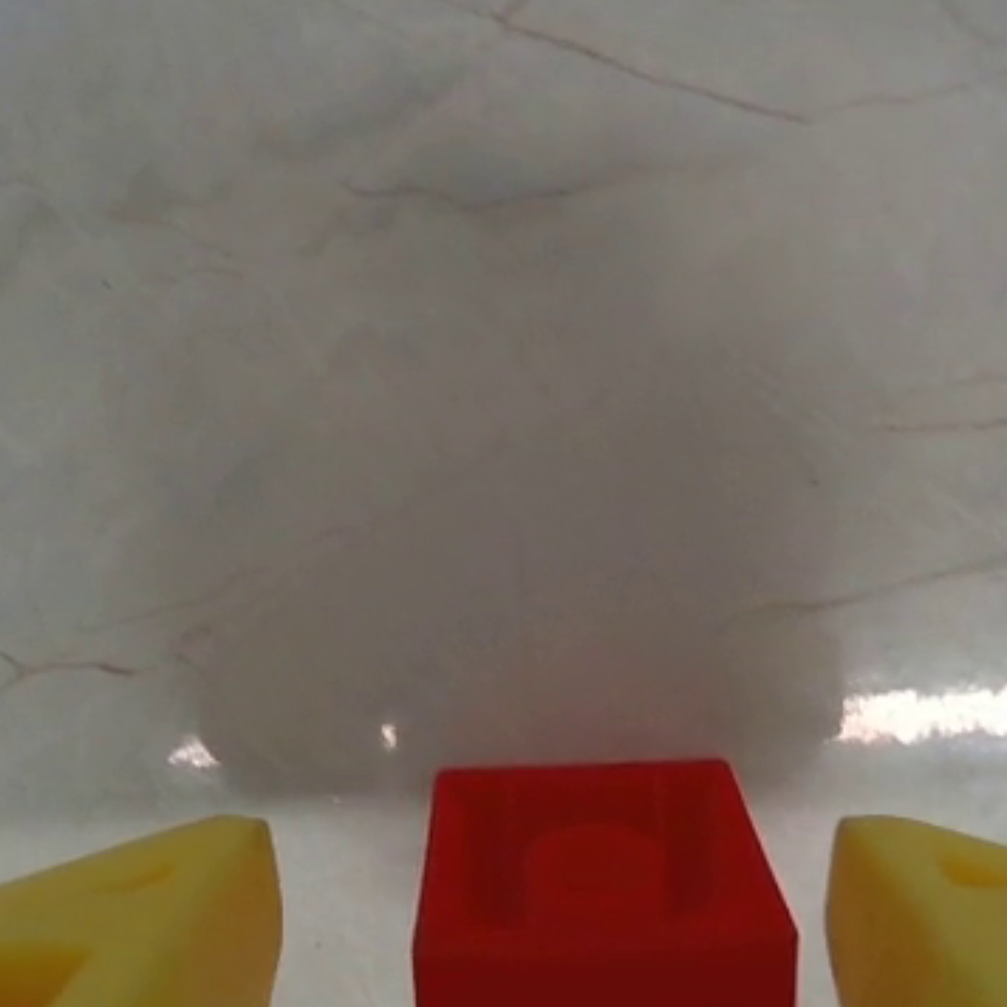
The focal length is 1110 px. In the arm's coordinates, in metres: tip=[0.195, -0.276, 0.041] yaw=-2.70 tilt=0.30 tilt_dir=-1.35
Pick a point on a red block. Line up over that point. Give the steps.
Red block: at (606, 940)
Going straight down, the gripper lands at: (546, 830)
Gap right in the picture ~ 0.004 m
Gap up in the picture ~ -0.004 m
Picture right, in the arm's axes = (cos(yaw), sin(yaw)) = (cos(-2.70), sin(-2.70)) = (-0.904, -0.427)
Picture up, in the arm's axes = (-sin(yaw), cos(yaw)) = (0.427, -0.904)
Move = gap right * picture right + gap up * picture up = 0.004 * (-0.904, -0.427) + (-0.004) * (0.427, -0.904) = (-0.005, 0.002) m
New position = tip + move = (0.195, -0.276) + (-0.005, 0.002) = (0.190, -0.274) m
Length of the move = sqrt((-0.005)**2 + 0.002**2) = 0.005 m
Lined up before moving (within 0.02 m)? 0.005 < 0.02, so yes
